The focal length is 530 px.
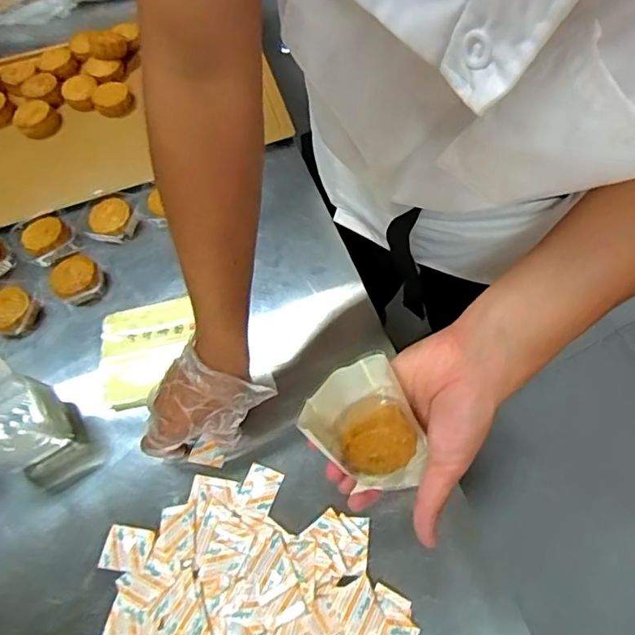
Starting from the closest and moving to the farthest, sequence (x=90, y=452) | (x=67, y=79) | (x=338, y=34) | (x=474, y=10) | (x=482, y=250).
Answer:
(x=474, y=10) → (x=338, y=34) → (x=482, y=250) → (x=90, y=452) → (x=67, y=79)

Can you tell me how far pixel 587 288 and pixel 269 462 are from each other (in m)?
0.369

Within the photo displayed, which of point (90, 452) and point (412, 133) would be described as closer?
point (412, 133)

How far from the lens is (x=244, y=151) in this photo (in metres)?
0.397

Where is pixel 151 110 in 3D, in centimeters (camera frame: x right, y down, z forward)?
(-11.1, -14.5, 36.4)

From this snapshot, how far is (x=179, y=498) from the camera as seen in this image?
58.1 centimetres

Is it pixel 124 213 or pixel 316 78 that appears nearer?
pixel 316 78

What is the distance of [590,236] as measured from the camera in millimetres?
314

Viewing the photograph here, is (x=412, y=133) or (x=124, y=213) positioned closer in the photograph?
(x=412, y=133)

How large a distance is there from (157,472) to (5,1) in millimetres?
806

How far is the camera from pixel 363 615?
506mm

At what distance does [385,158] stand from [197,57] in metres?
0.141

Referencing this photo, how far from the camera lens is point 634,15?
0.611 feet

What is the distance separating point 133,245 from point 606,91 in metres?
0.606

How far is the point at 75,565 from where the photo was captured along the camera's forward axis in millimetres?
571

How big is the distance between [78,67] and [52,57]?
0.142 ft

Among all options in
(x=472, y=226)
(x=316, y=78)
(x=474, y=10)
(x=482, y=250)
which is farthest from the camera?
(x=482, y=250)

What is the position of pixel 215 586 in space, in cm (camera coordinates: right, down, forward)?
(-8.2, 23.0, 53.4)

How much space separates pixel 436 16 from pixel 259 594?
0.494 m

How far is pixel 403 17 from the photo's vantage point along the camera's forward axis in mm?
200

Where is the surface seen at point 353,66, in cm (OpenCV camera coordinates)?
(2.5, -16.9, 32.7)

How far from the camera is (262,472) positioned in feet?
1.870

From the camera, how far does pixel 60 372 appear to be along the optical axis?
63.6cm
